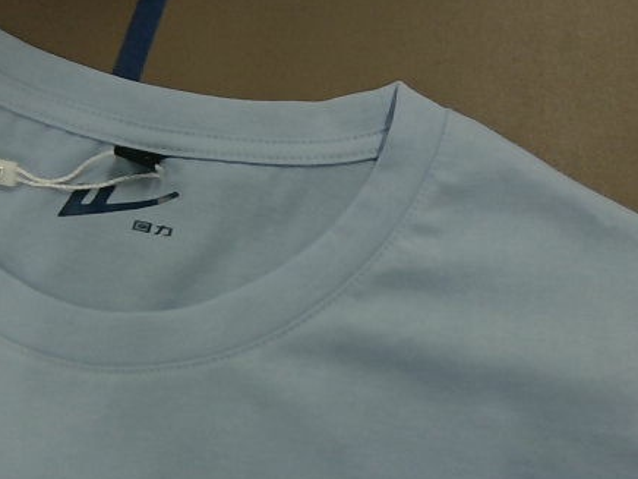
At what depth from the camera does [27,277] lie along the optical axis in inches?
8.37

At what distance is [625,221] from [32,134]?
199 millimetres

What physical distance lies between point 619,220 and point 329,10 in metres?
0.122

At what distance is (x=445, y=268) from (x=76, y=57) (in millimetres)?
147

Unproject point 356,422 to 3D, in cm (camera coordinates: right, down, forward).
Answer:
(1.1, 5.4, 20.3)

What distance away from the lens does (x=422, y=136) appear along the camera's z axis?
22.9 centimetres

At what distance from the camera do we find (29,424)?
0.656 feet

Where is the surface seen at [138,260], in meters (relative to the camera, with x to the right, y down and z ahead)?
(-0.058, 0.007, 0.215)

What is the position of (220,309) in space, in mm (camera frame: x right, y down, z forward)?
(-31, 22, 211)

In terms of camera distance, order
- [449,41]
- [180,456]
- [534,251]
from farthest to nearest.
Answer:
[449,41]
[534,251]
[180,456]

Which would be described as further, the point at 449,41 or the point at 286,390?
the point at 449,41

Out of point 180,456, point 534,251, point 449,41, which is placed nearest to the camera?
point 180,456

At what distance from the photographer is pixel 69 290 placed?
0.695 feet

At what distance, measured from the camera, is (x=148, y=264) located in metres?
0.214

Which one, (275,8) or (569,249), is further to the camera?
(275,8)

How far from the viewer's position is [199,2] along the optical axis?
0.242 meters

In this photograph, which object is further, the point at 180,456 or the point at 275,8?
the point at 275,8

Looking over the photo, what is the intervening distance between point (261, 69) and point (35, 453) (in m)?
0.143

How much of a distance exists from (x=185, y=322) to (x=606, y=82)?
16.5 centimetres

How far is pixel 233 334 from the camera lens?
8.24 inches

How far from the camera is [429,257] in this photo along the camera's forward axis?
0.218 m

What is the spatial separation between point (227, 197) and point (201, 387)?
0.061 metres

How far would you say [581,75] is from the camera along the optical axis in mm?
238
